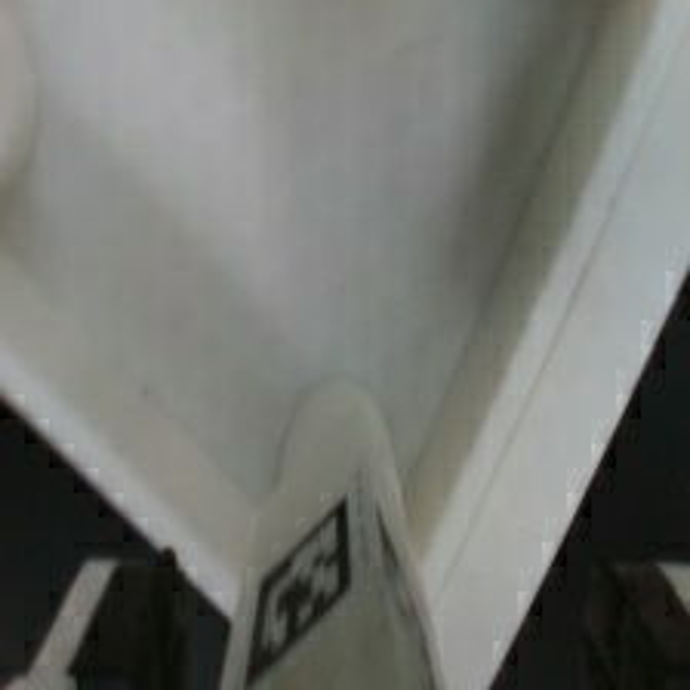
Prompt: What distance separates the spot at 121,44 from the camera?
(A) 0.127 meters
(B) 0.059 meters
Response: (A) 0.127 meters

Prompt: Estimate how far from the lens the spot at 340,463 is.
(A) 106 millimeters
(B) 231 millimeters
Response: (A) 106 millimeters

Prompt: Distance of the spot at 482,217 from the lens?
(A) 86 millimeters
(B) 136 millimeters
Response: (B) 136 millimeters

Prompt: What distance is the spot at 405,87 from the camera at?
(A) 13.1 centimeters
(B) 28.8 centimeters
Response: (A) 13.1 centimeters

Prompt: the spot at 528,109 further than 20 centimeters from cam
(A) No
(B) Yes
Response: (A) No

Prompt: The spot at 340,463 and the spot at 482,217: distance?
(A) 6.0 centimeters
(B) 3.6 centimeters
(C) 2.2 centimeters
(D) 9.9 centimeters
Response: (A) 6.0 centimeters

